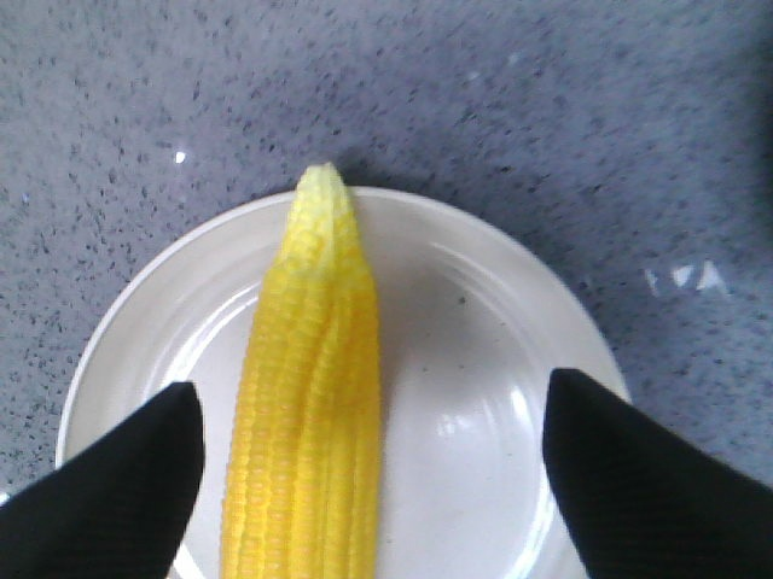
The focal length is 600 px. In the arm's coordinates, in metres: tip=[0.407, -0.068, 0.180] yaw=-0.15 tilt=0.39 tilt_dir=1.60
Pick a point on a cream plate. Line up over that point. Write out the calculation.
Cream plate: at (478, 320)
Where the gripper would land: (390, 348)
Offset right in the image ≈ 0.031 m
Offset up in the image ≈ 0.011 m
Image right, in the arm's axes = (cos(yaw), sin(yaw)) = (cos(-0.15), sin(-0.15)) = (0.989, -0.149)
Image up, in the arm's axes = (-sin(yaw), cos(yaw)) = (0.149, 0.989)
Move = offset right * image right + offset up * image up = 0.031 * (0.989, -0.149) + 0.011 * (0.149, 0.989) = (0.032, 0.006) m
Goal = tip + move = (0.407, -0.068) + (0.032, 0.006) = (0.439, -0.062) m
Length of the move = sqrt(0.032^2 + 0.006^2) = 0.033 m
Lined up already (within 0.02 m)? 0.033 >= 0.02, so no
